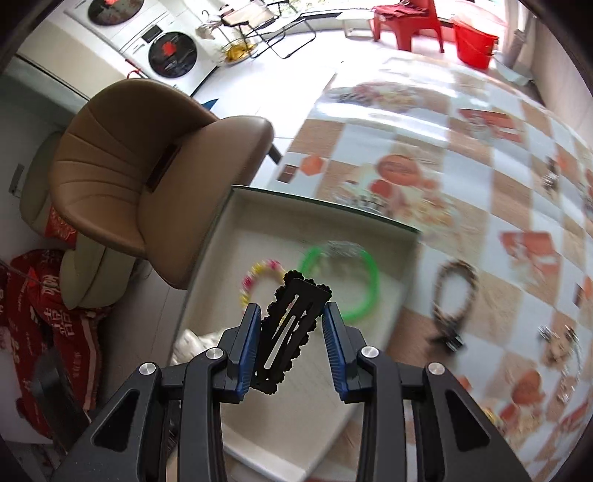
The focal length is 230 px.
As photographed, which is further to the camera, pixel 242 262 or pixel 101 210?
pixel 101 210

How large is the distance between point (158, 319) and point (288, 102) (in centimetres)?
143.4

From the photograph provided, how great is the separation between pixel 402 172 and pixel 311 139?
12.6cm

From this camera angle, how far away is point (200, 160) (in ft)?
1.78

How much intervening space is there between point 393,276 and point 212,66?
2.44 meters

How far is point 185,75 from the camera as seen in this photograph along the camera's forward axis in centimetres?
140.2

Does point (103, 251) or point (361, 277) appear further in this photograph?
point (103, 251)

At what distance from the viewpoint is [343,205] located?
20.1cm

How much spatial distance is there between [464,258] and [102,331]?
2.13 meters

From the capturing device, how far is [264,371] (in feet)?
0.38

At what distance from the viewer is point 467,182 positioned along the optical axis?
189mm

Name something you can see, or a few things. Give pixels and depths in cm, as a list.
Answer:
- black hair clip (293, 330): 11.8 cm

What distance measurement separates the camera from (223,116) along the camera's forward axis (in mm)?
1305

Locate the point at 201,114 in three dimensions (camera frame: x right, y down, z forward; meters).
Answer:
(-0.272, -0.425, 0.561)

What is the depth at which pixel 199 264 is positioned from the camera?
9.91 inches

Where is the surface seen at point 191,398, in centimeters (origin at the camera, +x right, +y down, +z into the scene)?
(-2.7, 4.0, 5.0)

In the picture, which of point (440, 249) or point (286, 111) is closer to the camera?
point (440, 249)

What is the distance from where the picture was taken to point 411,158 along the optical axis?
220mm
